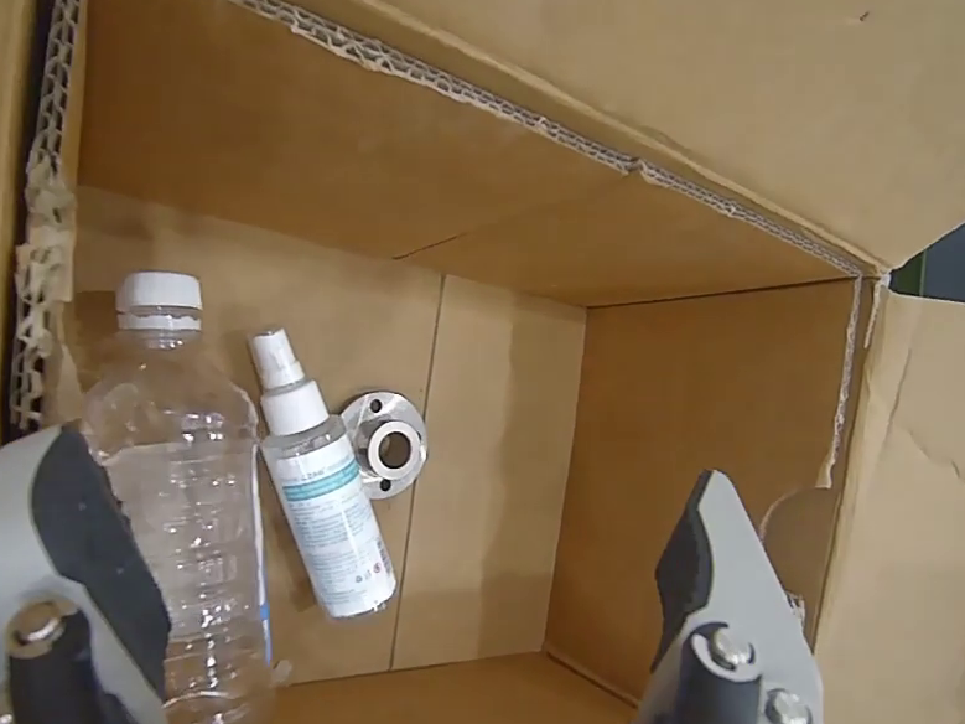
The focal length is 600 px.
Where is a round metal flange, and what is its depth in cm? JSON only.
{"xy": [392, 444], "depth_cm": 29.3}
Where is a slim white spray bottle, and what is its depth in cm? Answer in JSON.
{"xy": [326, 492], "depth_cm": 26.1}
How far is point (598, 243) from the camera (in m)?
0.243
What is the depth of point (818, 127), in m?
0.172
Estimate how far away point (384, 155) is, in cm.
18.0
